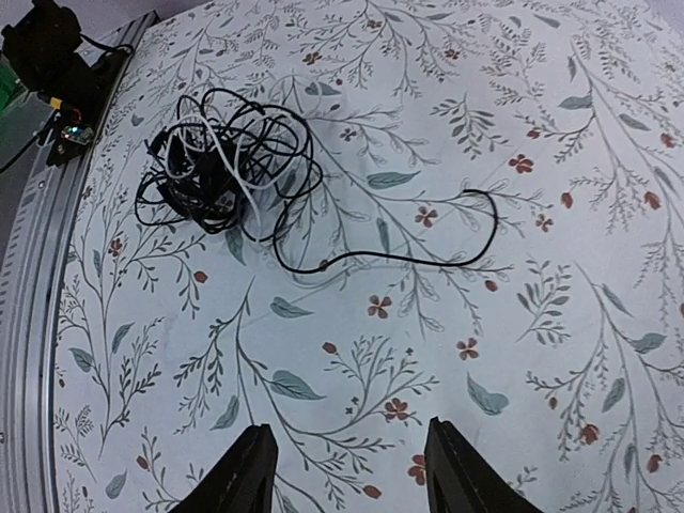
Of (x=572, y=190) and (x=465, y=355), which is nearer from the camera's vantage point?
(x=465, y=355)

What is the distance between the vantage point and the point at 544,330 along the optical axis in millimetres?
178

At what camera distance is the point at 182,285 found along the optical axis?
23.1cm

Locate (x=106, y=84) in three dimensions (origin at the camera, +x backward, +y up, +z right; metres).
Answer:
(-0.363, 0.216, -0.302)

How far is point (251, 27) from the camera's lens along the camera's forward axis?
0.351m

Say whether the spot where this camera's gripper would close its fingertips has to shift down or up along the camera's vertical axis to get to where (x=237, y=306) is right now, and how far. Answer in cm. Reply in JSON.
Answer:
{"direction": "up", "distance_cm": 2.0}

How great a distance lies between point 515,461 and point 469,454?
0.119 metres

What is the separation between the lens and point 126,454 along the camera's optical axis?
189mm

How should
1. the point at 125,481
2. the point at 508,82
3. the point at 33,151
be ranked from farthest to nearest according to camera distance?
the point at 33,151 → the point at 508,82 → the point at 125,481

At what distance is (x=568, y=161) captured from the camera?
0.216 m

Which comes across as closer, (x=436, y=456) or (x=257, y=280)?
(x=436, y=456)

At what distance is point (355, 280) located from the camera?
0.211 metres

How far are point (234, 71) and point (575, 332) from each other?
358 mm

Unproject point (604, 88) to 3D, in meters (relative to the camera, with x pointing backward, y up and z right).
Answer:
(-0.236, 0.144, 0.226)

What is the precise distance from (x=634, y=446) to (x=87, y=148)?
53.6 centimetres

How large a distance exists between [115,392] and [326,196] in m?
0.202

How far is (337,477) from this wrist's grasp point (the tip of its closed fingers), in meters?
0.099

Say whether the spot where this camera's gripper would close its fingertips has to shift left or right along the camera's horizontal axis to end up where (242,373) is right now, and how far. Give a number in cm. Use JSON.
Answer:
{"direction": "left", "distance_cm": 6.0}

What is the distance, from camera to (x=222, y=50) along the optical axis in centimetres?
34.0

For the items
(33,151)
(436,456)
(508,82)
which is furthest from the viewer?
(33,151)

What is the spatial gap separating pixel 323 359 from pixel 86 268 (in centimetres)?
22.0

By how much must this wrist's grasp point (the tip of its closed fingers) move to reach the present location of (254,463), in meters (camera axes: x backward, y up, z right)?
(0.013, -0.001, -0.024)

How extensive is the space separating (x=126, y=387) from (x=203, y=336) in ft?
0.239

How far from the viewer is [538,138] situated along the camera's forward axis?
22.7 centimetres

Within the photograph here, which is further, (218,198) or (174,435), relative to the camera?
(218,198)

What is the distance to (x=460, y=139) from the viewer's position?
237mm

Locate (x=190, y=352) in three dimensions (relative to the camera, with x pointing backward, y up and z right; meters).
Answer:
(-0.211, -0.062, -0.096)
